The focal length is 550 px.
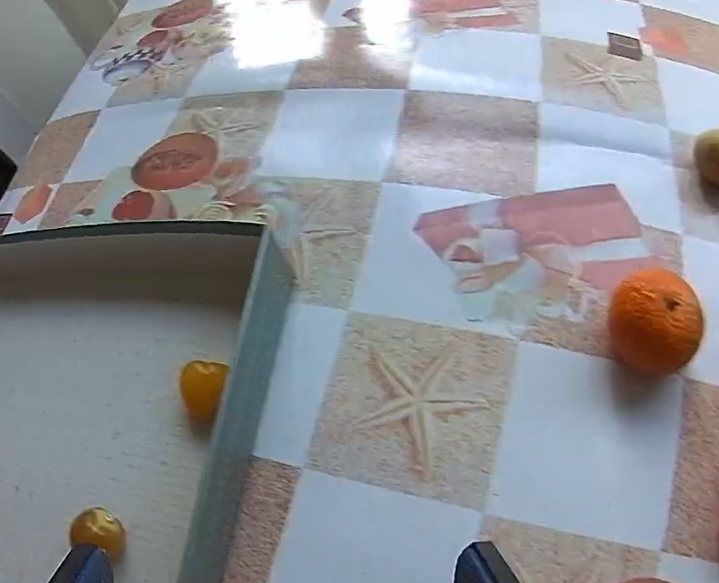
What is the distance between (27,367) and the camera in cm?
23.0

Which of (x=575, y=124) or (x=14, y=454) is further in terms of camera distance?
(x=575, y=124)

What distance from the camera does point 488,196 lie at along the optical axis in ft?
0.749

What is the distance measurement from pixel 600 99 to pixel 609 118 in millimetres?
14

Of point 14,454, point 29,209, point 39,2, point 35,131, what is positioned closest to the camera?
point 14,454

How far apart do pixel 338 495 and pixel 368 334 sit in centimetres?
6.2

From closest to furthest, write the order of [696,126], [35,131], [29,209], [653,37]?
[696,126], [653,37], [29,209], [35,131]

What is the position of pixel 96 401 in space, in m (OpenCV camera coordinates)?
(-0.114, 0.045, 0.213)

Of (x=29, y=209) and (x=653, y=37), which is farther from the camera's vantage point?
(x=29, y=209)

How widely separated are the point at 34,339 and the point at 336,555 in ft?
0.603

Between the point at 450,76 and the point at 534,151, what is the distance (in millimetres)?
66

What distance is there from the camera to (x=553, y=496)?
166 millimetres

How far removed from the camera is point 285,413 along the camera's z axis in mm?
198

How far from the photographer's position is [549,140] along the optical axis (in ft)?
0.779

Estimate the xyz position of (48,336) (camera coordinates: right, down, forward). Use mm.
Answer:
(-153, 17, 237)

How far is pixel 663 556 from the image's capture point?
0.148 metres

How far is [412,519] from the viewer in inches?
6.73

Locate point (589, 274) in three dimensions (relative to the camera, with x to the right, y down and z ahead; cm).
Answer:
(9.1, -1.0, 20.3)

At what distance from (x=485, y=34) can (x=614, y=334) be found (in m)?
0.193

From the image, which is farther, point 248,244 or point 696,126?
point 696,126

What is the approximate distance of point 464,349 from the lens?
0.198 metres

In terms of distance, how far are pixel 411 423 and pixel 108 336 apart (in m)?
0.142

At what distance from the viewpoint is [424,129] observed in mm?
253
